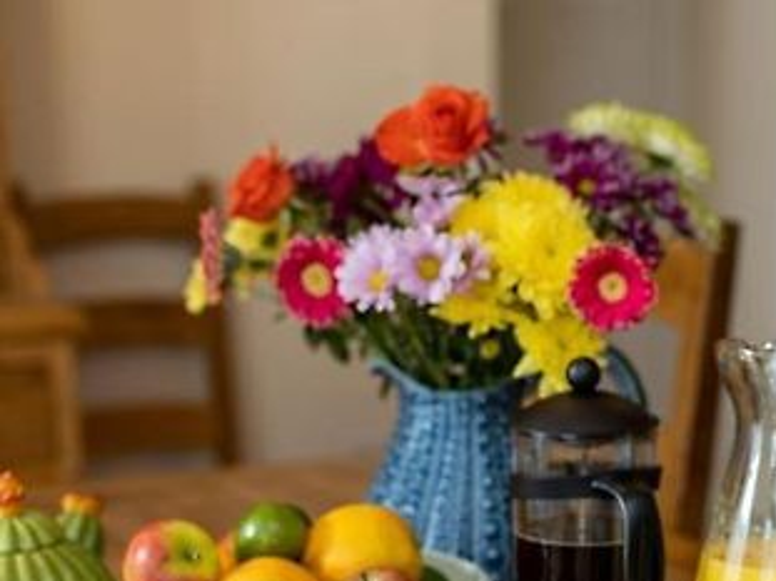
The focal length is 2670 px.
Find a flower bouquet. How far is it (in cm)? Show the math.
Pixel: (460, 275)
Edge pixels: (200, 310), (704, 175)
Apparent size = √((704 - 200)² + (310 - 175)²) = 522 px
Actual size ≈ 36.8 cm
Depth = focal length · actual size / apparent size = 2670 · 36.8 / 522 = 188.2 cm
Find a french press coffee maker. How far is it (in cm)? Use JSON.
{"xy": [585, 549], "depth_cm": 173.5}
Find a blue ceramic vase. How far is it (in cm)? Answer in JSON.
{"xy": [455, 472], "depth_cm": 192.6}
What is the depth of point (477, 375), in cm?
191.3
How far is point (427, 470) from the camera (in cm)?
193.6
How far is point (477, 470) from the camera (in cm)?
192.3
